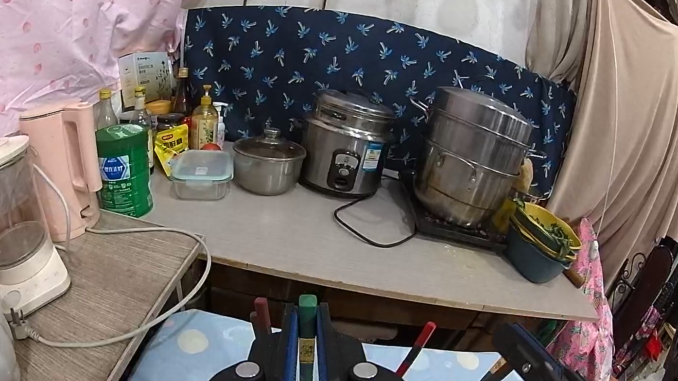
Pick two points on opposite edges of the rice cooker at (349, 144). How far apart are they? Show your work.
Actual size ≈ 21.7 cm
Edge pixels: (303, 137), (386, 150)
Apparent size = sqrt((386 - 303)^2 + (150 - 137)^2) = 84 px
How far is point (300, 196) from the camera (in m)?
0.770
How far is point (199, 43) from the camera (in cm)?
83.9
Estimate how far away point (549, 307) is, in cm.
53.4
